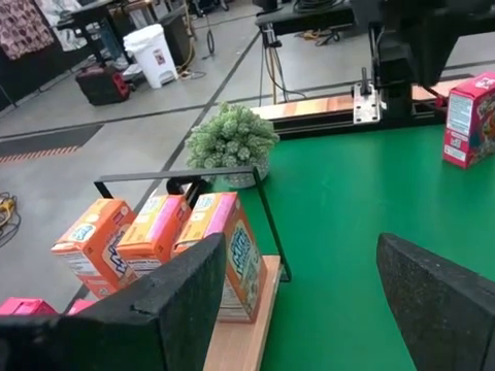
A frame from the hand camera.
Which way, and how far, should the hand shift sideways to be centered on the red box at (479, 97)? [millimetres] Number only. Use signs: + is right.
259
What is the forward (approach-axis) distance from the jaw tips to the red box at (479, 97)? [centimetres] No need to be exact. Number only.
35
